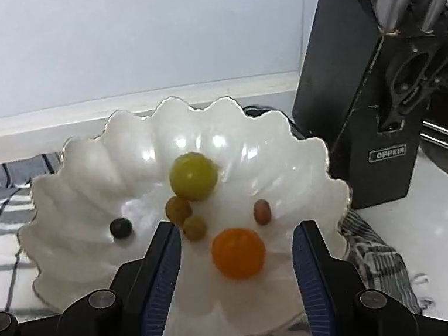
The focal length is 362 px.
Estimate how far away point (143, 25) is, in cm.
39.1
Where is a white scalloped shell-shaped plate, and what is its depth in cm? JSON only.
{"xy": [91, 200], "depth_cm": 34.5}
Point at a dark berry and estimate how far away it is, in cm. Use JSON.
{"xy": [120, 229], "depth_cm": 32.4}
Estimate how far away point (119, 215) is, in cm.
34.7
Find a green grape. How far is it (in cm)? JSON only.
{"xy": [194, 175], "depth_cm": 34.8}
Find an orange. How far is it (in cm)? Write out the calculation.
Location: (239, 252)
Edges: (211, 254), (266, 254)
Apparent span = 266 - 211 = 55 px
Actual span ≈ 4.5 cm
Distance = focal length * actual span / apparent span = 362 * 4.5 / 55 = 29.6 cm
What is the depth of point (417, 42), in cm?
21.9
